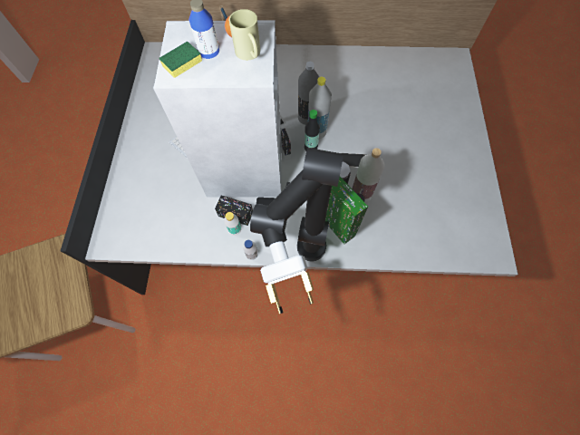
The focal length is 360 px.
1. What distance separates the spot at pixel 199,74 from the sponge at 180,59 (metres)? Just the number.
0.06
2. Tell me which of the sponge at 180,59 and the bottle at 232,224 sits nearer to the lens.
sponge
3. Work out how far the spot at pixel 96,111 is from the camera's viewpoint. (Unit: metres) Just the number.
2.50
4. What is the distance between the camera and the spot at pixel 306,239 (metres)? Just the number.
1.24
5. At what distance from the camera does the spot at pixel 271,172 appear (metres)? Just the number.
1.34
